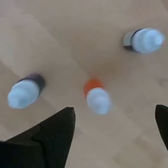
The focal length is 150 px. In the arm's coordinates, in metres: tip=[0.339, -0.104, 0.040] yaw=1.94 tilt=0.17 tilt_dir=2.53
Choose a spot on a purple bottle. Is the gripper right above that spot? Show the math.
Purple bottle: pixel (25, 91)
Where the gripper would land: (105, 90)
Error right in the picture ≈ -0.065 m
Error up in the picture ≈ 0.013 m
Picture right, in the arm's axes = (cos(yaw), sin(yaw)) = (cos(1.94), sin(1.94)) = (-0.361, 0.933)
Picture up, in the arm's axes = (-sin(yaw), cos(yaw)) = (-0.933, -0.361)
Move = error right × picture right + error up × picture up = -0.065 × (-0.361, 0.933) + 0.013 × (-0.933, -0.361) = (0.011, -0.065) m
New position = tip + move = (0.339, -0.104) + (0.011, -0.065) = (0.350, -0.169) m
Distance to move = √(0.011² + (-0.065)²) = 0.066 m
Lined up (within 0.02 m)? 0.066 ≥ 0.02, so no
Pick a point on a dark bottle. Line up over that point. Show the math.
Dark bottle: pixel (143, 40)
Where the gripper would land: (105, 90)
Error right in the picture ≈ 0.019 m
Error up in the picture ≈ 0.048 m
Picture right, in the arm's axes = (cos(yaw), sin(yaw)) = (cos(1.94), sin(1.94)) = (-0.361, 0.933)
Picture up, in the arm's axes = (-sin(yaw), cos(yaw)) = (-0.933, -0.361)
Move = error right × picture right + error up × picture up = 0.019 × (-0.361, 0.933) + 0.048 × (-0.933, -0.361) = (-0.052, 0.000) m
New position = tip + move = (0.339, -0.104) + (-0.052, 0.000) = (0.287, -0.104) m
Distance to move = √((-0.052)² + 0.000²) = 0.052 m
Lined up already (within 0.02 m)? 0.052 ≥ 0.02, so no
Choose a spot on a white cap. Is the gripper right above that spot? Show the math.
White cap: pixel (97, 97)
Where the gripper would land: (105, 90)
Error right in the picture ≈ -0.014 m
Error up in the picture ≈ 0.008 m (as if seen from straight overhead; perspective puts the point's pixel below the landing spot)
Picture right, in the arm's axes = (cos(yaw), sin(yaw)) = (cos(1.94), sin(1.94)) = (-0.361, 0.933)
Picture up, in the arm's axes = (-sin(yaw), cos(yaw)) = (-0.933, -0.361)
Move = error right × picture right + error up × picture up = -0.014 × (-0.361, 0.933) + 0.008 × (-0.933, -0.361) = (-0.002, -0.016) m
New position = tip + move = (0.339, -0.104) + (-0.002, -0.016) = (0.337, -0.120) m
Distance to move = √((-0.002)² + (-0.016)²) = 0.016 m
Lined up (within 0.02 m)? 0.016 < 0.02, so yes
